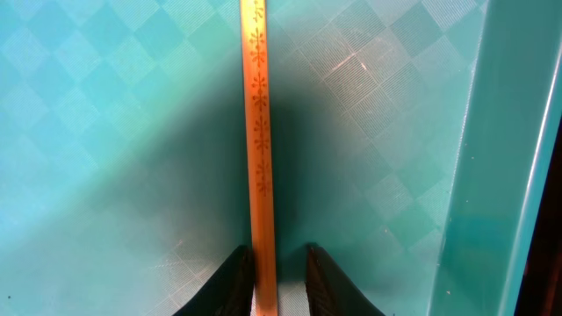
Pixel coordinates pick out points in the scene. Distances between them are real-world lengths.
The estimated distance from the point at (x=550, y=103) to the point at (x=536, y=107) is 0.003 m.
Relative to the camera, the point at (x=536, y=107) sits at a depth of 0.077 m.
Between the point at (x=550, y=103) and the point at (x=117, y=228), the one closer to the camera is the point at (x=550, y=103).
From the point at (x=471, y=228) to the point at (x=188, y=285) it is 0.096 m.
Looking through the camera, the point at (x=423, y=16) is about 0.087 m away.
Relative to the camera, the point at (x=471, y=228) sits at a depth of 0.088 m.
